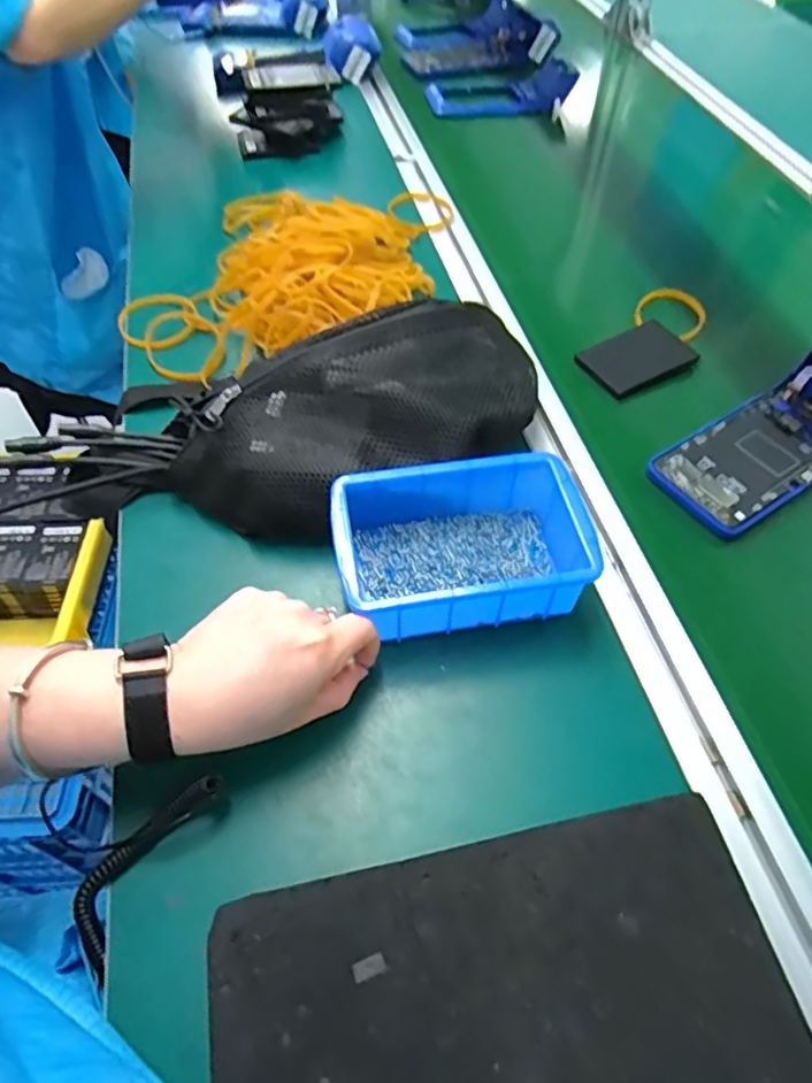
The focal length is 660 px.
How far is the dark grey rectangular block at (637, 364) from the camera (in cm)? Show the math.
Edges: (575, 360), (698, 355)
True size ~ 10.4 cm
Size in the image = sqrt((698 - 575)**2 + (360 - 355)**2) = 123 px
Depth = focal length * true size / size in the image = 660 * 10.4 / 123 = 55.8 cm
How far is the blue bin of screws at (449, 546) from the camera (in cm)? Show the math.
Edges: (336, 564), (594, 524)
True size ~ 16.0 cm
Size in the image = sqrt((594 - 336)**2 + (564 - 524)**2) = 261 px
Depth = focal length * true size / size in the image = 660 * 16.0 / 261 = 40.5 cm
